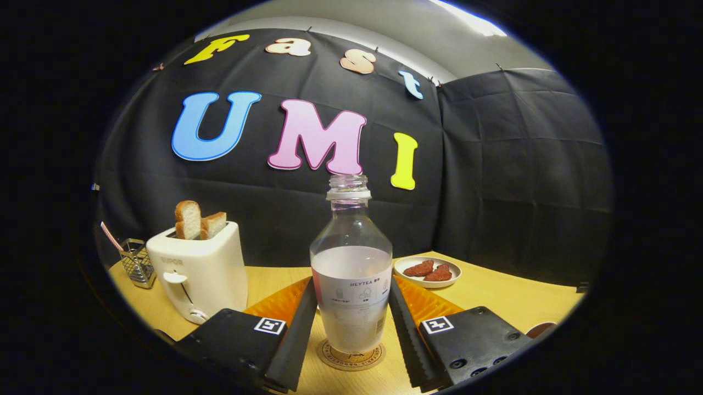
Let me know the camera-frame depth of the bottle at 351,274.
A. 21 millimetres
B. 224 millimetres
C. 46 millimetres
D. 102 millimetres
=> D.
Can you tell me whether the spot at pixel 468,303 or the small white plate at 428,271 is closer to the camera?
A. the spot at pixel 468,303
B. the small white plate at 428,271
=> A.
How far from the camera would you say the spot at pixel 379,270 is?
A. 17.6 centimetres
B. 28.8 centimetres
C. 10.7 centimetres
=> C.
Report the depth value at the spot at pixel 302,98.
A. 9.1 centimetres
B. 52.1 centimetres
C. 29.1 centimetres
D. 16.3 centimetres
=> B.
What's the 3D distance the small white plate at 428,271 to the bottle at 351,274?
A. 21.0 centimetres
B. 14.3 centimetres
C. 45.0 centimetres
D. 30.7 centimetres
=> C.
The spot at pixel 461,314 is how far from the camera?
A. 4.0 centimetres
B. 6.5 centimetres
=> B.
